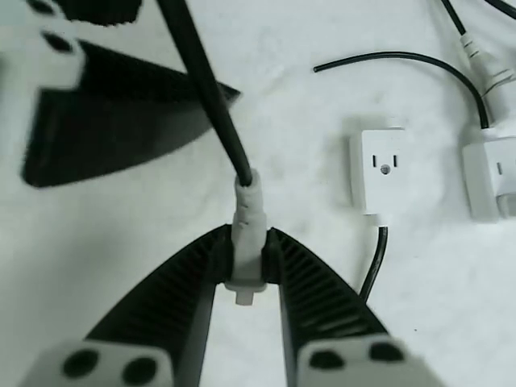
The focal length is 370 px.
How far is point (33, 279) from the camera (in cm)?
20.7
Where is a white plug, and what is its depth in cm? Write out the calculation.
Location: (243, 211)
Edge pixels: (230, 235), (266, 238)
Apparent span = √((266 - 230)² + (238 - 235)²) = 36 px
Real span ≈ 1.2 cm
Distance from the camera = focal length × real span / apparent span = 370 × 1.2 / 36 = 12.3 cm
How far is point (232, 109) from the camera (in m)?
0.227
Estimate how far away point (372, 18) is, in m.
0.240
